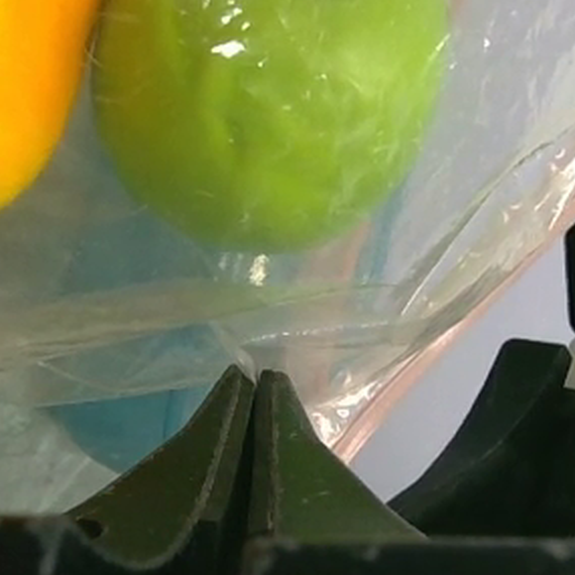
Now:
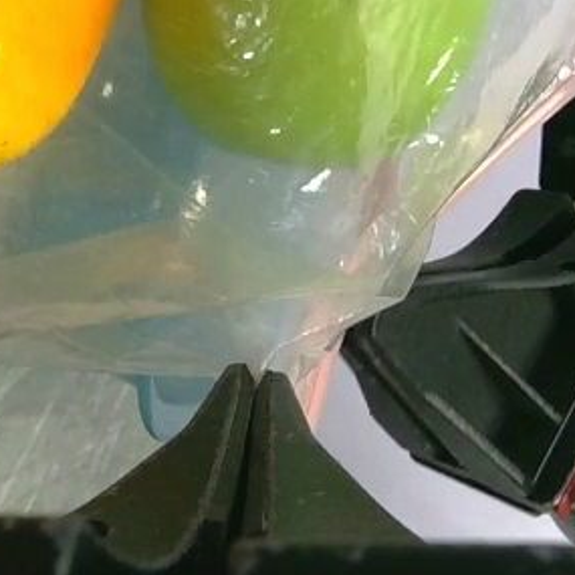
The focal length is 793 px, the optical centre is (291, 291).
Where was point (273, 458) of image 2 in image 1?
on the gripper
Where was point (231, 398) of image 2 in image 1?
on the gripper
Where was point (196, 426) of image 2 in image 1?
on the gripper
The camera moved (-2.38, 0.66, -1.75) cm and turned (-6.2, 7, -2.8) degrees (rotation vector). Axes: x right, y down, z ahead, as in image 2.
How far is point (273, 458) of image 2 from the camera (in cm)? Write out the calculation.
In image 1: it moves with the camera, so can't triangulate
Depth ~ 9.8 cm
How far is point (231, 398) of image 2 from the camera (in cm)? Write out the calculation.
In image 1: it moves with the camera, so can't triangulate
Depth ~ 12.4 cm
